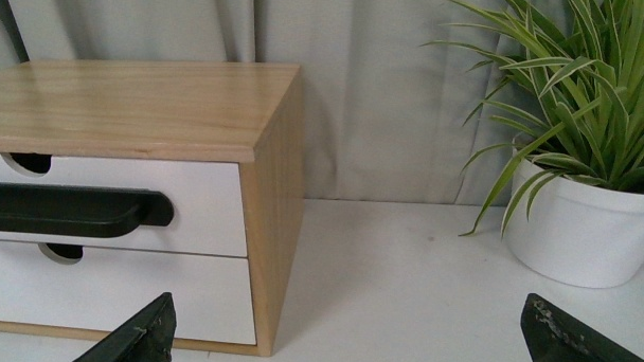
Measured left/right from the fingertips, the handle seen at column 61, row 211 sits 18.0 centimetres to the left.
